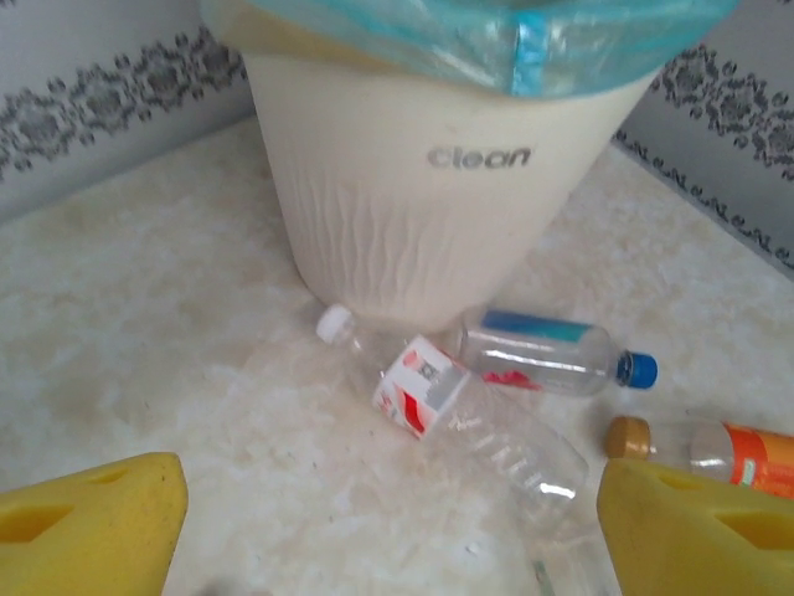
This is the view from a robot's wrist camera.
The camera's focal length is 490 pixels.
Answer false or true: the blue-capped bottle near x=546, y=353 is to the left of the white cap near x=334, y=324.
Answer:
false
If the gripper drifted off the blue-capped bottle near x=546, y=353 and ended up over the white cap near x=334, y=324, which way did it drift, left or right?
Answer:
left
